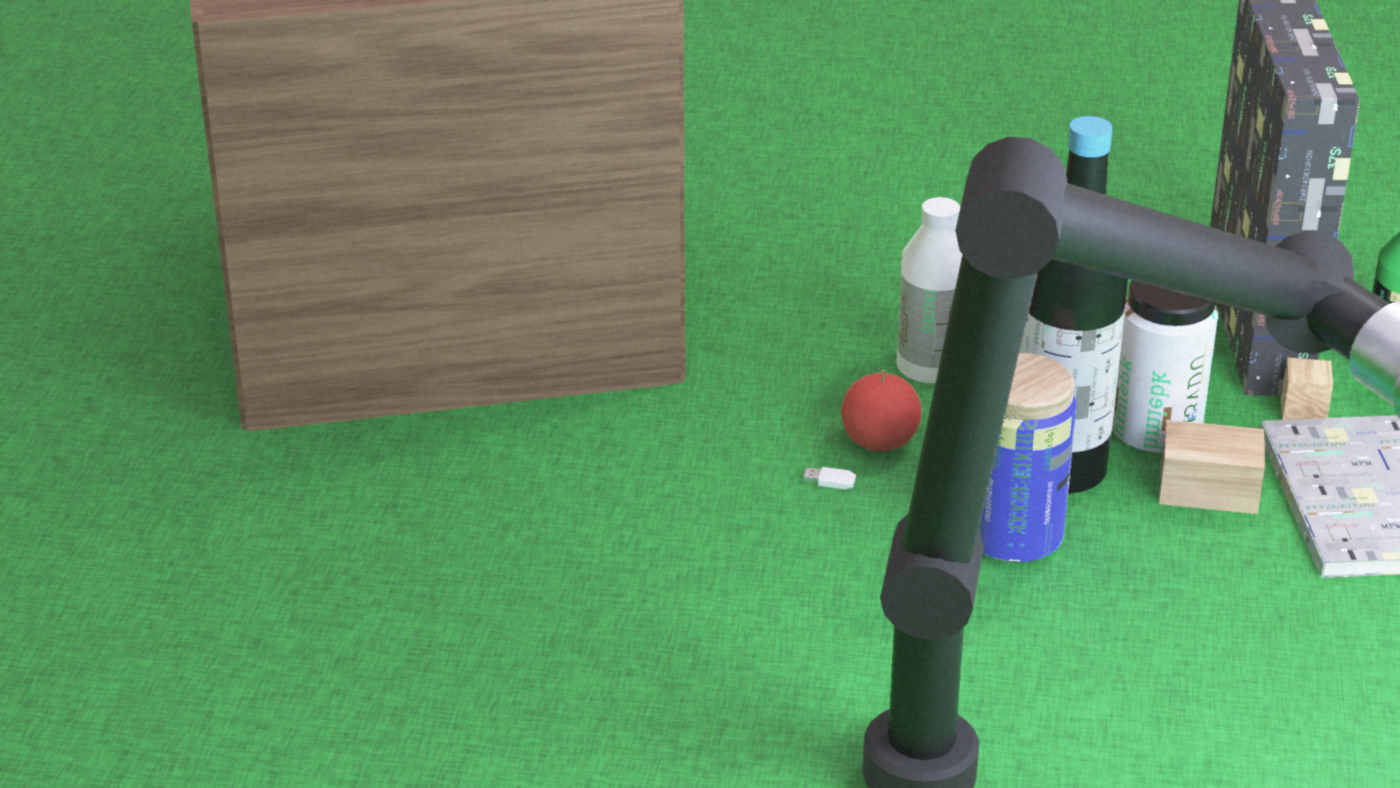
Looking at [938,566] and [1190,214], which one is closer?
[938,566]

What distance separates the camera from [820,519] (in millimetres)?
1963

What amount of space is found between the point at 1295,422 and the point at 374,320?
0.734 metres

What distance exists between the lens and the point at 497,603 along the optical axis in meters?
1.879

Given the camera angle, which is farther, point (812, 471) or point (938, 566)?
point (812, 471)

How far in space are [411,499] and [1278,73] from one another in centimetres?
74.5

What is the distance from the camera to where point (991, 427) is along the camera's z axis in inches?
60.59

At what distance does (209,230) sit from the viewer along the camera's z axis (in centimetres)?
232.1

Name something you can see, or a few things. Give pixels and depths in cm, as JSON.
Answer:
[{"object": "box", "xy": [1280, 155], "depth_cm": 197.5}]

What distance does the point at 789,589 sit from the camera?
6.208 ft

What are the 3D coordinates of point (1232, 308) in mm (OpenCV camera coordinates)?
(445, -71, 2150)

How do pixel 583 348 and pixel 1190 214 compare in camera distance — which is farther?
pixel 1190 214

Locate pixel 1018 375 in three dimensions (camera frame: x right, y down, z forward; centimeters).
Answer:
(23.1, -1.3, 186.5)

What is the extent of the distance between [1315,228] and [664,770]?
2.274 feet

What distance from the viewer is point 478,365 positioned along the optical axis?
2.068 metres

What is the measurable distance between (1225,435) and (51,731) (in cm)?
89.8

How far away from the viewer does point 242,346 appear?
6.610 ft

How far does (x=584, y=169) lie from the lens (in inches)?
78.22
